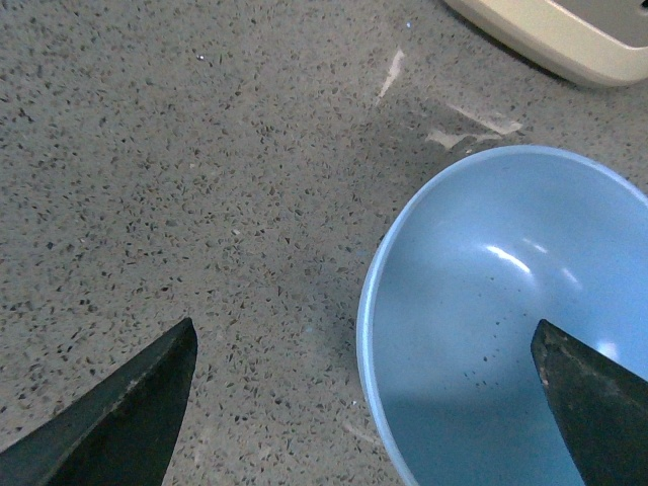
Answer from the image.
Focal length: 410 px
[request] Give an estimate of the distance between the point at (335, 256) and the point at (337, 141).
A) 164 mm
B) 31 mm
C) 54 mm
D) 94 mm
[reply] C
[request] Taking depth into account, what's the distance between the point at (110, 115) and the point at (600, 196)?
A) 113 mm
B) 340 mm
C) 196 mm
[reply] C
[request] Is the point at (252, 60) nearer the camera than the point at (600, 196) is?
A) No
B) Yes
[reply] A
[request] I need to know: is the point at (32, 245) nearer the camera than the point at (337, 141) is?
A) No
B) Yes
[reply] B
